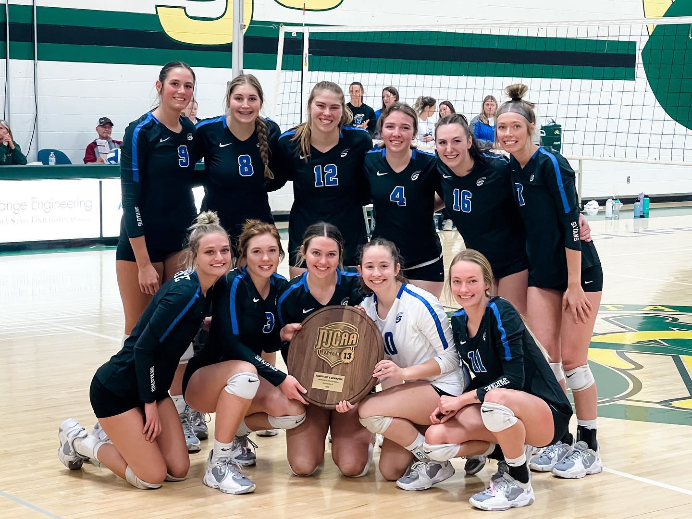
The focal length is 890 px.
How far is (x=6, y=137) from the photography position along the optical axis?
35.0ft

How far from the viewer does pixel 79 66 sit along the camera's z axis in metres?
12.2

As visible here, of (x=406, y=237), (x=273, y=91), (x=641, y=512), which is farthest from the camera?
(x=273, y=91)

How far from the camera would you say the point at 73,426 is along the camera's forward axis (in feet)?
13.3

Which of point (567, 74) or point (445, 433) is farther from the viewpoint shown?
point (567, 74)

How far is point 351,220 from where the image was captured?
15.0 feet

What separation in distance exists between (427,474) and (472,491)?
0.21 meters

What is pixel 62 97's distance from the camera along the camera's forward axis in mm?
12117

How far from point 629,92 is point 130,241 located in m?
14.4

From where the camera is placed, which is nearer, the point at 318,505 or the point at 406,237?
the point at 318,505

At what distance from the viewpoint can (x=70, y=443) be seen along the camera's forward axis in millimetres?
3986

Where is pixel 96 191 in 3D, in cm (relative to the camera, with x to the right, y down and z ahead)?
(-312, -86, 1107)

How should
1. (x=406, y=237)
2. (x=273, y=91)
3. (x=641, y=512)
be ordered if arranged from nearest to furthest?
1. (x=641, y=512)
2. (x=406, y=237)
3. (x=273, y=91)

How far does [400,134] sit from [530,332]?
118 cm

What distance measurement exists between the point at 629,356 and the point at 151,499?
382cm

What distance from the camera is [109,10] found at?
12.4 meters

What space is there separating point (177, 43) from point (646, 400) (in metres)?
9.67

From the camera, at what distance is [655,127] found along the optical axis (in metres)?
17.4

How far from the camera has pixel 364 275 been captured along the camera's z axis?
4016mm

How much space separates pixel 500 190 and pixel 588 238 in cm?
47

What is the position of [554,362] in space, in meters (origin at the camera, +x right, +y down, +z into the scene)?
(1.01, 0.50, 4.27)

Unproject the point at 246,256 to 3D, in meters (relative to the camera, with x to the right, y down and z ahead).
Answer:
(-0.47, -0.01, 4.14)
